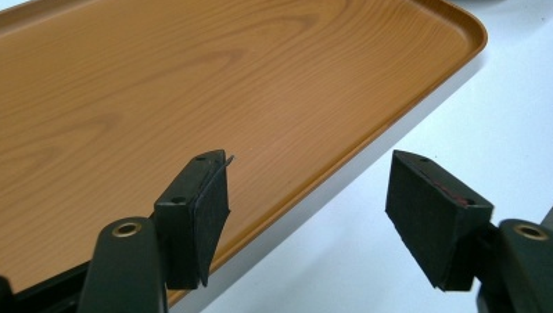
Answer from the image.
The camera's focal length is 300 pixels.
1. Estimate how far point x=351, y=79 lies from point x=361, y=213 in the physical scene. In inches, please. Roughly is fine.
4in.
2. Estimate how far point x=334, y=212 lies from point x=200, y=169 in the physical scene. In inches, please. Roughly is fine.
4in.
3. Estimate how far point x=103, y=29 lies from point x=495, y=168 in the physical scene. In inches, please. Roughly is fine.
12in.
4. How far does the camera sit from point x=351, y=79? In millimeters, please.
218mm.
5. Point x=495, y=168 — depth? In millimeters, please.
185mm.
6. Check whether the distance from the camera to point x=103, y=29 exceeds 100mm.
Yes.
